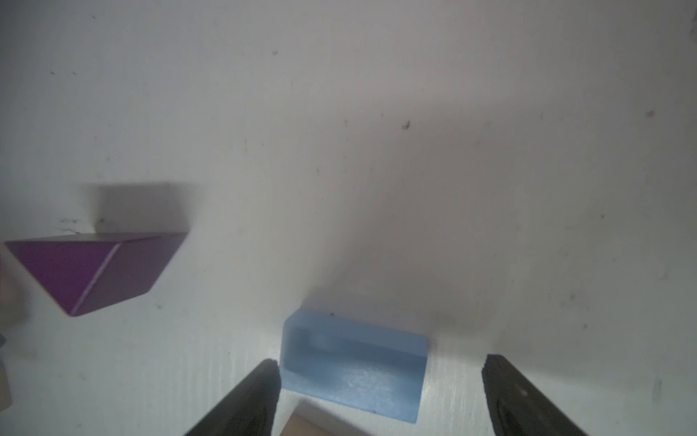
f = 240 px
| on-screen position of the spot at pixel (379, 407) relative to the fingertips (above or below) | Below |
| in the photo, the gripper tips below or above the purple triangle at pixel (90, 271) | Below |
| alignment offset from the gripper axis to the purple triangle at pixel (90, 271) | Left by 0.102 metres and up by 0.032 metres |
